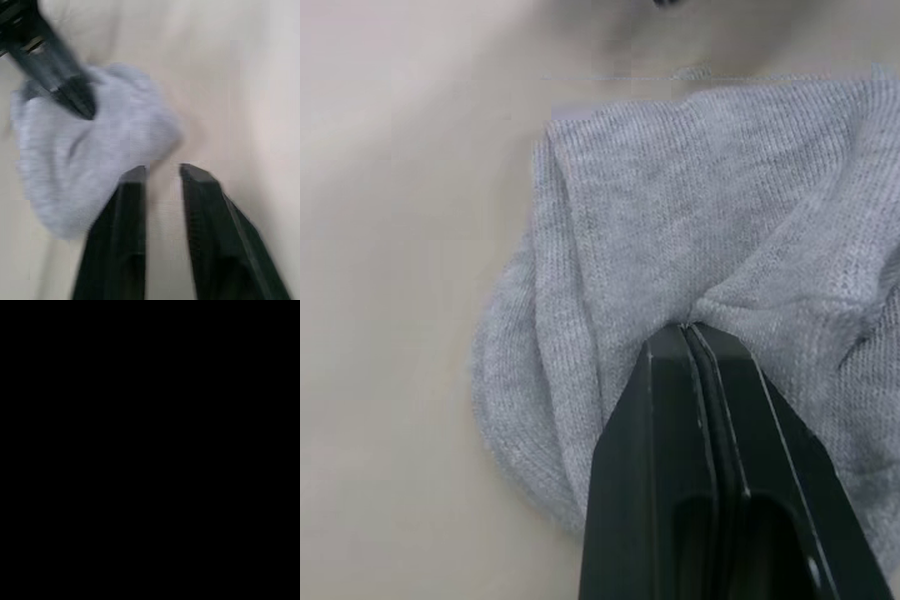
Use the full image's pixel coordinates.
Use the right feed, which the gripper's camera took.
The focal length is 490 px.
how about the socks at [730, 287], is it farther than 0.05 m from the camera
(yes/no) Yes
